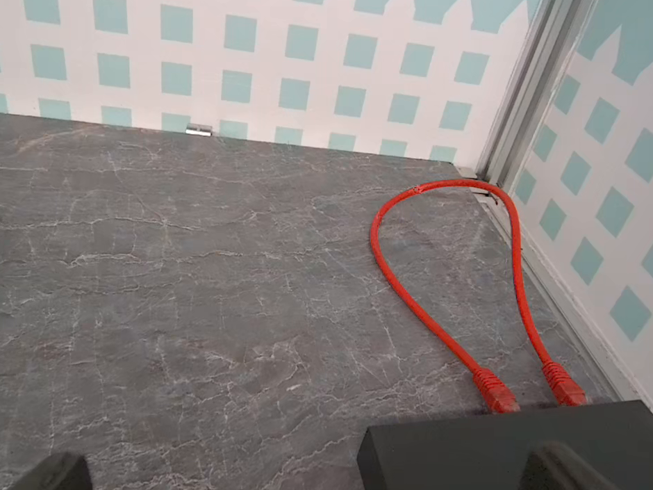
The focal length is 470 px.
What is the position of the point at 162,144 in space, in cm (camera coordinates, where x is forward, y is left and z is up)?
(43.9, 15.8, 9.1)

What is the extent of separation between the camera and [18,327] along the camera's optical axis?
0.831ft

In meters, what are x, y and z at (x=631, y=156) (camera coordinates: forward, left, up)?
(0.397, -0.251, 0.070)

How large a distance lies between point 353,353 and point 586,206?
0.946ft

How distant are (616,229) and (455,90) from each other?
206mm

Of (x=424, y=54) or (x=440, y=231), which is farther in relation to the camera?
(x=424, y=54)

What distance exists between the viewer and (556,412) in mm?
252

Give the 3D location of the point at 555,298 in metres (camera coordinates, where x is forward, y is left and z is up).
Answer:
(0.384, -0.181, -0.039)

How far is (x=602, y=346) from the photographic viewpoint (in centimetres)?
41.1

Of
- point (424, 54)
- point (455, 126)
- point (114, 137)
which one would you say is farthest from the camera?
point (455, 126)

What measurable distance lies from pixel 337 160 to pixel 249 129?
10.6cm

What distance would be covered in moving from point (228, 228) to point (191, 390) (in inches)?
5.50

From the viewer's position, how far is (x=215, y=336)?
278mm

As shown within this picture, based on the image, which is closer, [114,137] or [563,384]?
[563,384]

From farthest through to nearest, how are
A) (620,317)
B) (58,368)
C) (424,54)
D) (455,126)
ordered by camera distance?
(455,126)
(424,54)
(620,317)
(58,368)

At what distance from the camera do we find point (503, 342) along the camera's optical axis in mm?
324

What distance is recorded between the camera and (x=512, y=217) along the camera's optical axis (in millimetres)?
352

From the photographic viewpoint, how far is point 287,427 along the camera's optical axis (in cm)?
24.3

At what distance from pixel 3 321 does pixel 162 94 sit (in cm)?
28.6

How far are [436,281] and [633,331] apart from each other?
171 millimetres

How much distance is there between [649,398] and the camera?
1.229 ft

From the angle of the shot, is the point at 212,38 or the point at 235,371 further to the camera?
the point at 212,38

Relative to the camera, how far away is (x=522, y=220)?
534 millimetres
